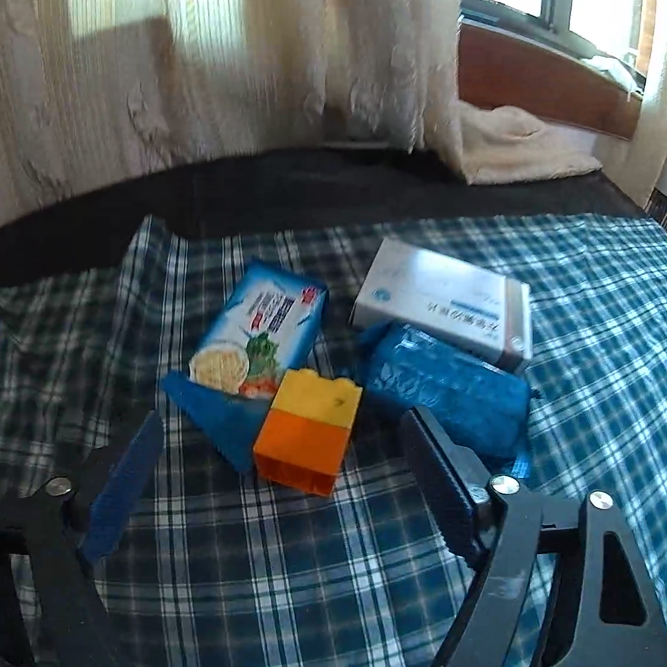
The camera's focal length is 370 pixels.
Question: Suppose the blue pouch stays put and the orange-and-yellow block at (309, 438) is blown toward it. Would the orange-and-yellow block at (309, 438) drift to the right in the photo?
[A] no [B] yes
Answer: B

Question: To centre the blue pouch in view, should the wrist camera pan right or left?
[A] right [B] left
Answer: A

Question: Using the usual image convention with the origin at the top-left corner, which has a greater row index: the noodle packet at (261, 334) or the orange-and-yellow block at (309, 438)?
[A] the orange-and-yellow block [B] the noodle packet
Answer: A

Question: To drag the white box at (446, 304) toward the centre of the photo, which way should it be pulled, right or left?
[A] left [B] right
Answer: A

